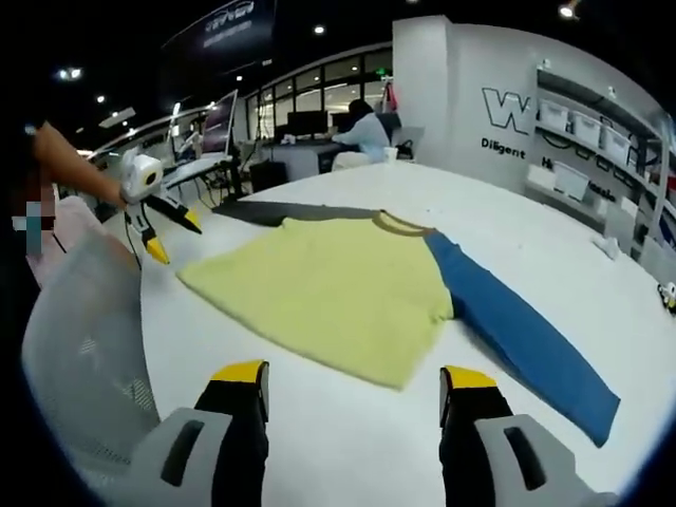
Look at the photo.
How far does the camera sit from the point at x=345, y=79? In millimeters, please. Around 2996 mm.
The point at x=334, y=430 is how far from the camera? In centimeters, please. Approximately 14.1 cm.
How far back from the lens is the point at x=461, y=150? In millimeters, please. It's about 2125 mm away.
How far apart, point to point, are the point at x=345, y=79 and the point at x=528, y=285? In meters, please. Approximately 4.328 m.
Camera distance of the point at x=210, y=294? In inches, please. It's roughly 10.5 in from the lens.
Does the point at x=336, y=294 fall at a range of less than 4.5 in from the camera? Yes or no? no
